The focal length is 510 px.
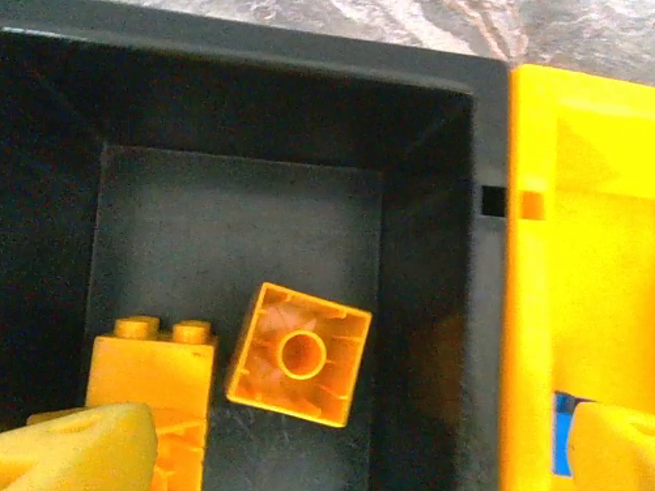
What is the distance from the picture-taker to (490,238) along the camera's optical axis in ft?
0.38

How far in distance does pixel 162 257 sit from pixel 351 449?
9.3 centimetres

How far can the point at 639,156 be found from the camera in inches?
5.90

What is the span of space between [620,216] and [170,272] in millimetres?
178

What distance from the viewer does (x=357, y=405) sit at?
7.18 inches

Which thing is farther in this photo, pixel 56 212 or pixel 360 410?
pixel 360 410

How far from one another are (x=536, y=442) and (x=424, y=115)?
0.08 meters

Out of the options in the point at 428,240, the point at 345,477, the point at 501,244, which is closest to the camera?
the point at 501,244

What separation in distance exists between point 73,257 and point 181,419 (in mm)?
59

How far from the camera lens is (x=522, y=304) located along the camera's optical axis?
4.47 inches

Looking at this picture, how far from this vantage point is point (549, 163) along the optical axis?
11.8 centimetres

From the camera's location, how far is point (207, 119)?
147 millimetres

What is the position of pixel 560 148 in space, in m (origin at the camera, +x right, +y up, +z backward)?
(0.068, 0.029, -0.146)

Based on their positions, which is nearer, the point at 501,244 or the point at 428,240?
the point at 501,244

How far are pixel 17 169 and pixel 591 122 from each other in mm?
138

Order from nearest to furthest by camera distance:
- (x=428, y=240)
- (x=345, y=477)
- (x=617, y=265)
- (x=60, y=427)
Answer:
(x=60, y=427) → (x=428, y=240) → (x=345, y=477) → (x=617, y=265)

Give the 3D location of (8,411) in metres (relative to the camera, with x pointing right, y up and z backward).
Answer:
(-0.074, -0.039, -0.122)

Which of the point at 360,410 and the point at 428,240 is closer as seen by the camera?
the point at 428,240

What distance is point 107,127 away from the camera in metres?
0.16

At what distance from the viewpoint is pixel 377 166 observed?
18.5 cm

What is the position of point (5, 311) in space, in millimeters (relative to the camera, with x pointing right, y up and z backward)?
(-72, -15, -117)

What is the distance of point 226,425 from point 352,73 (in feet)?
0.41

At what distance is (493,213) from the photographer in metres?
0.12
